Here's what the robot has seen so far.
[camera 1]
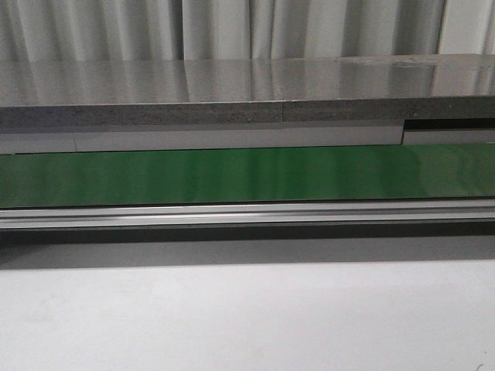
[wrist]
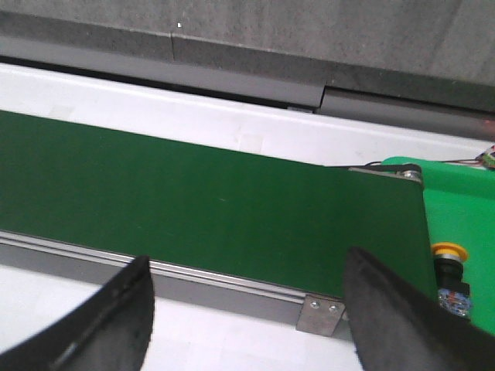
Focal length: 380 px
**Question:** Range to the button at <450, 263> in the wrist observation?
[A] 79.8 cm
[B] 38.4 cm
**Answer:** B

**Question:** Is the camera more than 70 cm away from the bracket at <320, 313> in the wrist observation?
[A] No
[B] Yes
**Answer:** A

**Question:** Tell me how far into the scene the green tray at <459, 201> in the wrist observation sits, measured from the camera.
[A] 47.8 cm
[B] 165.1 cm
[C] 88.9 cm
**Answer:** A

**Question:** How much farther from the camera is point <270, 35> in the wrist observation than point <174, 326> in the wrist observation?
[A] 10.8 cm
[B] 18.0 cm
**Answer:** B

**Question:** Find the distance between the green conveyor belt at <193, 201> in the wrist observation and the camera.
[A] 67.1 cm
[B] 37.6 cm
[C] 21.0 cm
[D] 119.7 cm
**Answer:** B

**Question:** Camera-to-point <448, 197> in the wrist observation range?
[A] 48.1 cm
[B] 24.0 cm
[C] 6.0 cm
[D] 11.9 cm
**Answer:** A

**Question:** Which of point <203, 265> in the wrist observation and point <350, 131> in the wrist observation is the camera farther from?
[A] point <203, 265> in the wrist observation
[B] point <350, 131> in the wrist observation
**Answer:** B

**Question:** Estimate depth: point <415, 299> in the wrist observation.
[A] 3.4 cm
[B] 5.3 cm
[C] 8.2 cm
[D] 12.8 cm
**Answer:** C

